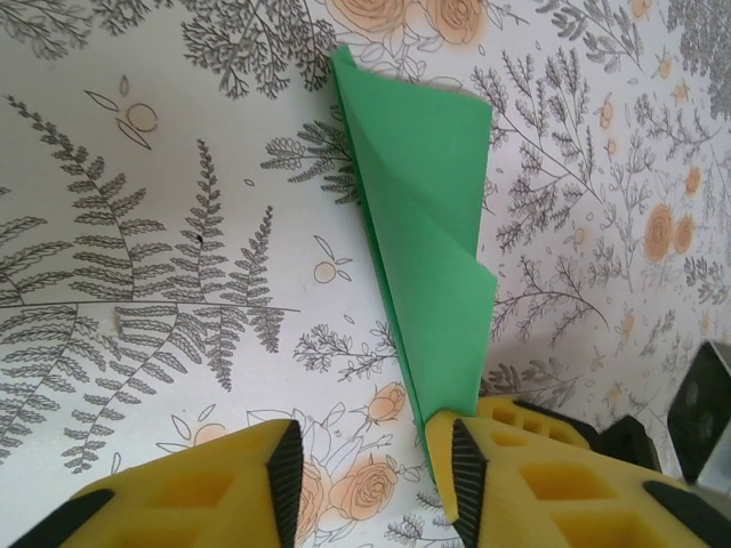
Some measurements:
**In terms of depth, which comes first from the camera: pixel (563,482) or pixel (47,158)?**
pixel (563,482)

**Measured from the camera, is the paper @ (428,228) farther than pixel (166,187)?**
yes

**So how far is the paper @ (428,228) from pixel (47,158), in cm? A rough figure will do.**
11

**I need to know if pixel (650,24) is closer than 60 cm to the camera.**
yes

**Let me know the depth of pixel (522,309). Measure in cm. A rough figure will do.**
23

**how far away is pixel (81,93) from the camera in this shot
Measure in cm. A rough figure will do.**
11

